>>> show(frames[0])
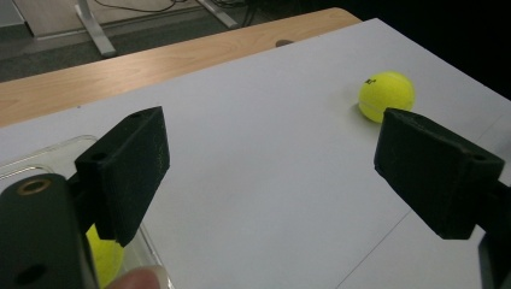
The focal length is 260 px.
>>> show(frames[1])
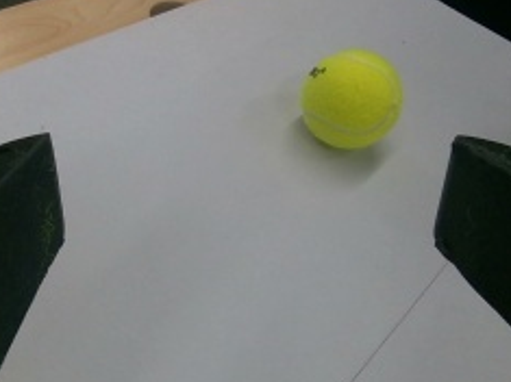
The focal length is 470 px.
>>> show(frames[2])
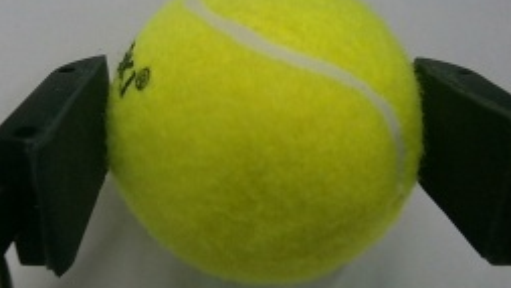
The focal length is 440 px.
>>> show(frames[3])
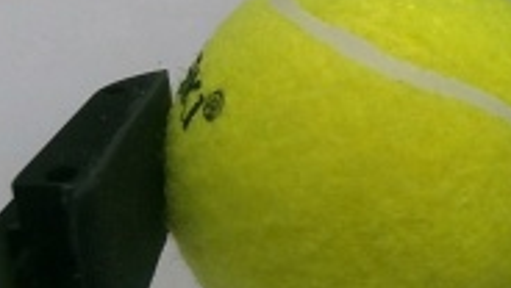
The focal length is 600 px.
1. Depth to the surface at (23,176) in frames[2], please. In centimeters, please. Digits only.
7
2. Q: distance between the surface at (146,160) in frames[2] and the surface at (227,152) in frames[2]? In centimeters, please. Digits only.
2
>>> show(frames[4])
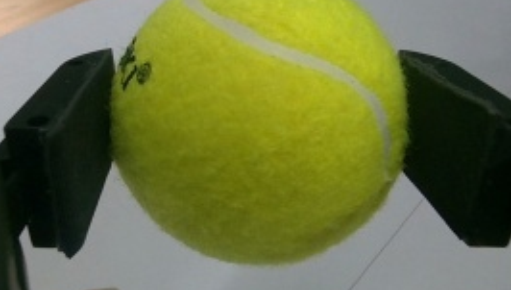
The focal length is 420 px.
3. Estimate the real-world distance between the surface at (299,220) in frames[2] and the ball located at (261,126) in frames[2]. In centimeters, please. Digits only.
2
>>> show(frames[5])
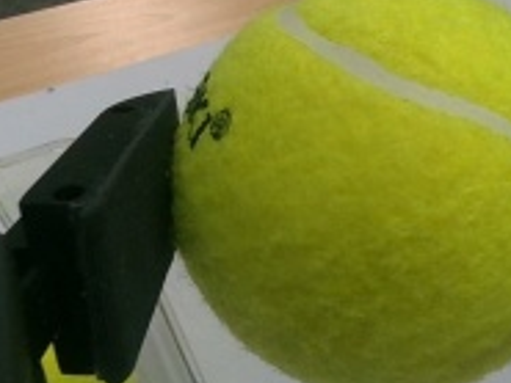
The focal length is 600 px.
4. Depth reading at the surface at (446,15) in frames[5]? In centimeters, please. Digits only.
9
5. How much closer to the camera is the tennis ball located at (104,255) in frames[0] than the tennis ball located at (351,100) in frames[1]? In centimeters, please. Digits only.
14
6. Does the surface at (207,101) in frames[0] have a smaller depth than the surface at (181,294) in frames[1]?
no
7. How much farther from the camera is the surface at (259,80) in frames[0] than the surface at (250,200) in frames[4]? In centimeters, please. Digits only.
29
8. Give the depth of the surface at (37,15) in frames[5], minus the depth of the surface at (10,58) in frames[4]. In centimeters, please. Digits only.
12
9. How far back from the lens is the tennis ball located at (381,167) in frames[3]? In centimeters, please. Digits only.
8
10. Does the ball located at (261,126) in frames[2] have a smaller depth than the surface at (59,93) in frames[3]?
yes
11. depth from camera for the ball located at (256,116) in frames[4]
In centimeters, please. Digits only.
8
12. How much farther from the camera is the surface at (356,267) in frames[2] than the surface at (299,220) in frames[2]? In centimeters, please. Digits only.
5
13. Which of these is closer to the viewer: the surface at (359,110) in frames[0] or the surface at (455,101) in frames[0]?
surface at (359,110) in frames[0]
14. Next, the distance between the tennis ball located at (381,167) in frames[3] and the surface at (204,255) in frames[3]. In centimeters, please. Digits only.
3
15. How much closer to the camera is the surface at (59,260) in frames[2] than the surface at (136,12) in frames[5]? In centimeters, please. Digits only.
34
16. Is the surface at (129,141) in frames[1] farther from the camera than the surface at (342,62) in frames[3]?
yes
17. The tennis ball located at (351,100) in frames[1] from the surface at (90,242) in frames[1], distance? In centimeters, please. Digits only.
18
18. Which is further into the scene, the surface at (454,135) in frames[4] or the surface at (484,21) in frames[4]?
surface at (484,21) in frames[4]
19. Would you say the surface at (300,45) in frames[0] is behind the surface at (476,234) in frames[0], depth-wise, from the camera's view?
yes
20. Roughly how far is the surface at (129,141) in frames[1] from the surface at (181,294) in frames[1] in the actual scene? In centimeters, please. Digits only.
11
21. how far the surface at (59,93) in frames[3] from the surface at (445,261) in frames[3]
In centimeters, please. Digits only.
23
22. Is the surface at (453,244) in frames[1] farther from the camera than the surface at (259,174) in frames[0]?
no
